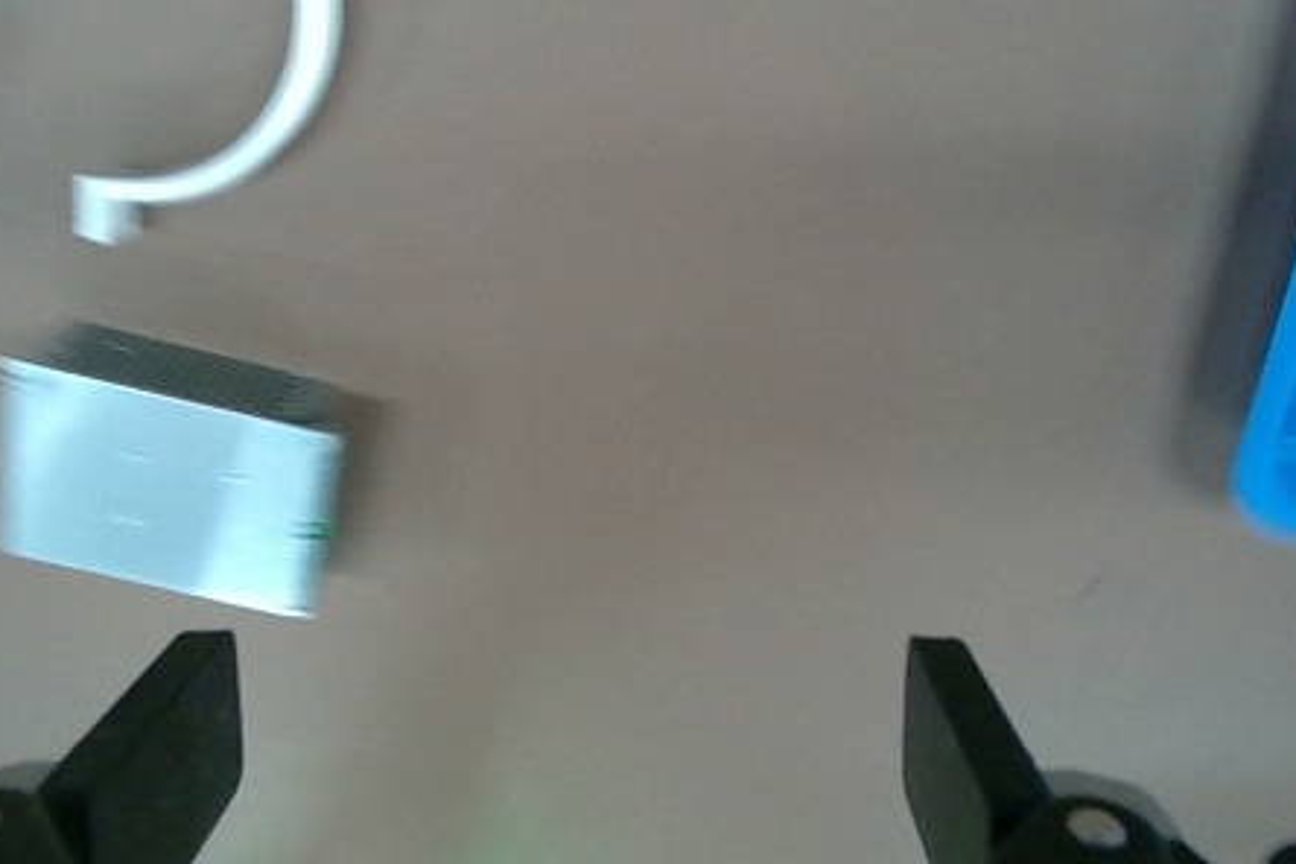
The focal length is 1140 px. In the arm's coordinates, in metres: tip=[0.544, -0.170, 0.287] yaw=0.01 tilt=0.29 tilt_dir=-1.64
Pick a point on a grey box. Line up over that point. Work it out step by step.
Grey box: at (167, 488)
Where the gripper would land: (629, 145)
Error right in the image ~ -0.192 m
Error up in the image ~ -0.132 m
Image right, in the arm's axes = (cos(yaw), sin(yaw)) = (cos(0.01), sin(0.01)) = (1.000, 0.010)
Image up, in the arm's axes = (-sin(yaw), cos(yaw)) = (-0.010, 1.000)
Move = error right * image right + error up * image up = -0.192 * (1.000, 0.010) + (-0.132) * (-0.010, 1.000) = (-0.191, -0.134) m
Target = tip + move = (0.544, -0.170) + (-0.191, -0.134) = (0.353, -0.304) m
Distance to move = sqrt((-0.191)**2 + (-0.134)**2) = 0.233 m
Lined up before moving (within 0.02 m)? 0.233 >= 0.02, so no
